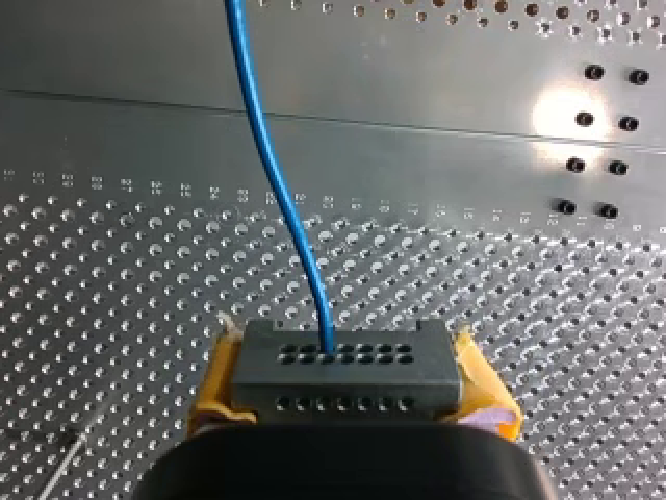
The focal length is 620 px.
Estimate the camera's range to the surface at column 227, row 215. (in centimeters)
44.4 cm
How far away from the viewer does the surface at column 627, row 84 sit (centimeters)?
41.9 cm
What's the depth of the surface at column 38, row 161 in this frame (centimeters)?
43.2 cm
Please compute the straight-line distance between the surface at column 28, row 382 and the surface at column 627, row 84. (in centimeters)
48.0 cm
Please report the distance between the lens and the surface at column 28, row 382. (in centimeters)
47.8 cm
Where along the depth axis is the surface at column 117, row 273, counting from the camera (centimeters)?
45.4 cm
